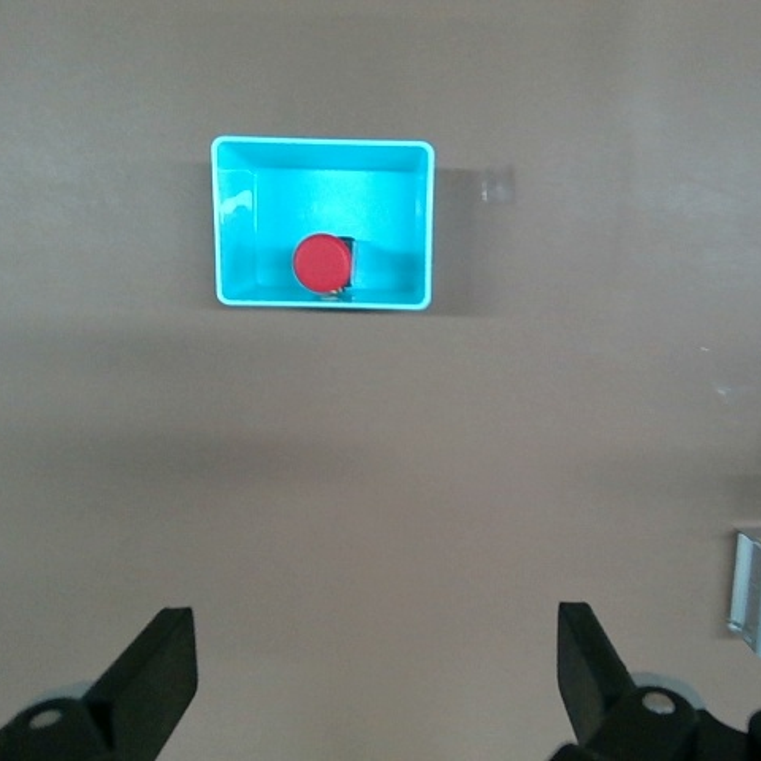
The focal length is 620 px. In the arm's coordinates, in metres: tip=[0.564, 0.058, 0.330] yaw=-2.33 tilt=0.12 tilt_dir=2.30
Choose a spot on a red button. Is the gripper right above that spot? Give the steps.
Red button: at (324, 260)
Spot straight below the gripper: (410, 375)
Offset right in the picture ≈ -0.054 m
Offset up in the picture ≈ 0.093 m
Picture right, in the arm's axes = (cos(yaw), sin(yaw)) = (cos(-2.33), sin(-2.33)) = (-0.688, -0.725)
Picture up, in the arm's axes = (-sin(yaw), cos(yaw)) = (0.725, -0.688)
Move = offset right × picture right + offset up × picture up = -0.054 × (-0.688, -0.725) + 0.093 × (0.725, -0.688) = (0.105, -0.025) m
Goal = tip + move = (0.564, 0.058) + (0.105, -0.025) = (0.669, 0.033) m
Distance to move = √(0.105² + (-0.025)²) = 0.108 m
Lined up (within 0.02 m)? 0.108 ≥ 0.02, so no
